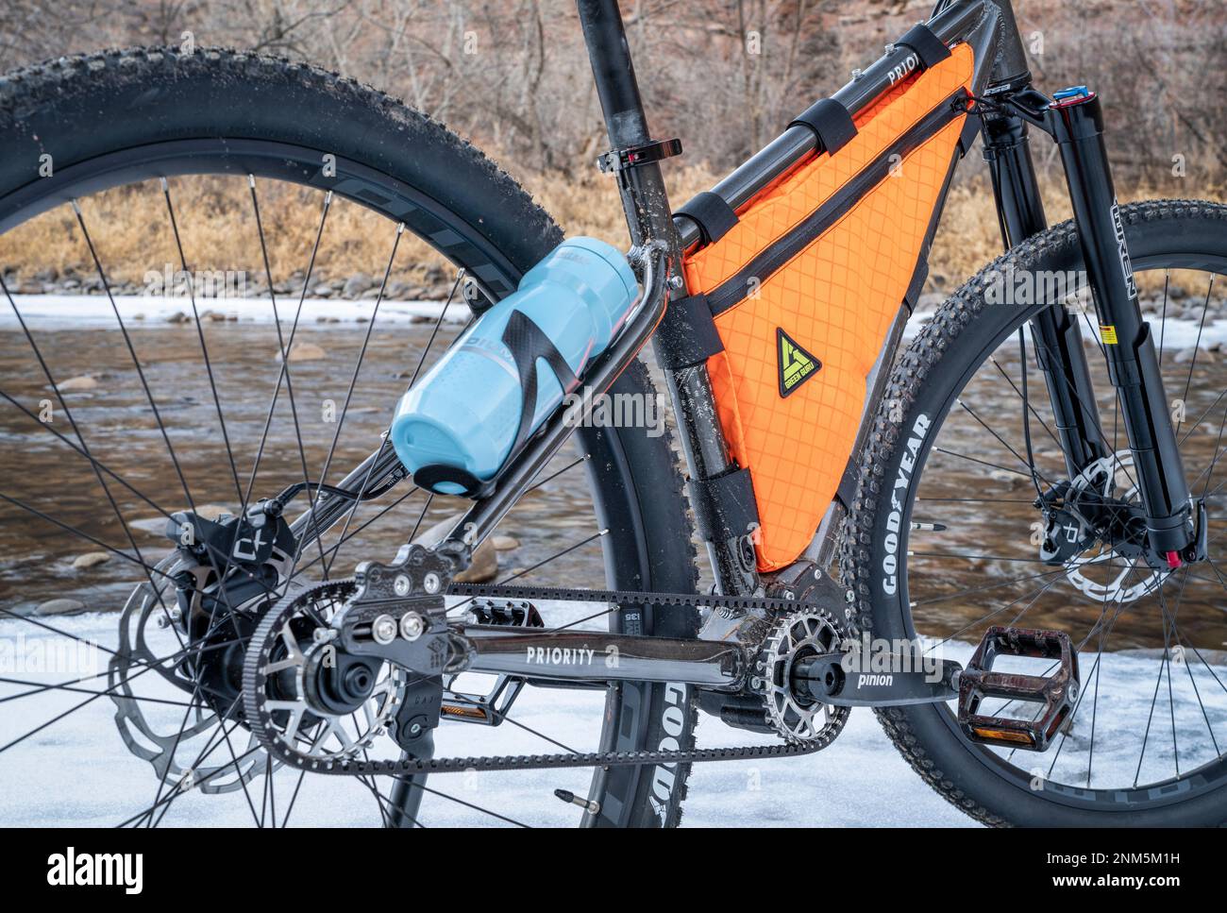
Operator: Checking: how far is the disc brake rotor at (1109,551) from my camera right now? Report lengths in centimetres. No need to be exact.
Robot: That's 207 centimetres.
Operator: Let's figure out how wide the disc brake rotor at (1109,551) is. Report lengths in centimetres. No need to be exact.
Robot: Something like 15 centimetres.
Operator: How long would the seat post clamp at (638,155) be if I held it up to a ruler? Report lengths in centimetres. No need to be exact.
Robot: Roughly 7 centimetres.
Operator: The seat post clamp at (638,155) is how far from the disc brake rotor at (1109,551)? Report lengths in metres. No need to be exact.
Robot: Best guess: 0.71 metres.
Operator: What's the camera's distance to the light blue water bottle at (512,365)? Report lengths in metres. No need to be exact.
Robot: 1.57 metres from the camera.
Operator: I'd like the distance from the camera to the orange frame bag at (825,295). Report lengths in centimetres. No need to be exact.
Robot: Depth: 184 centimetres.
